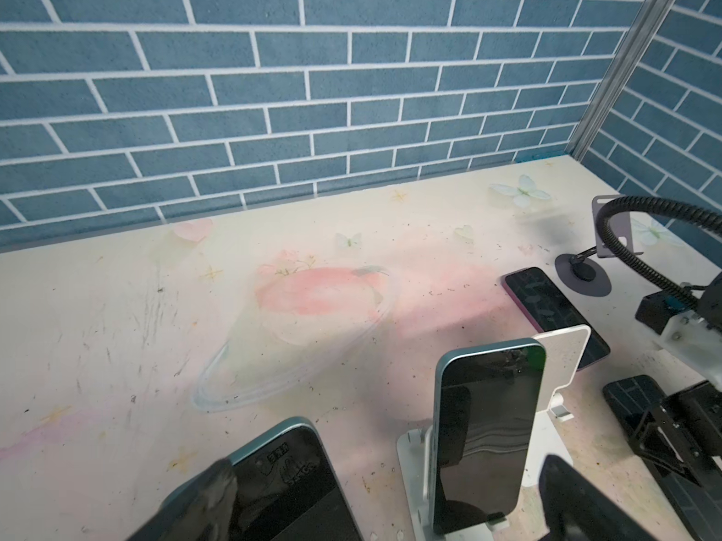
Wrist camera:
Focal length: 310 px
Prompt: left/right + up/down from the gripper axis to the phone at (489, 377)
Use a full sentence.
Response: To line the gripper up with the phone at (489, 377) in its own frame, it should move 6.5 cm to the right and 3.9 cm down.

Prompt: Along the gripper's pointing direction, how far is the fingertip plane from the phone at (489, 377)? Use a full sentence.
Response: Along where the gripper points, the separation between its tips and the phone at (489, 377) is 8.2 cm.

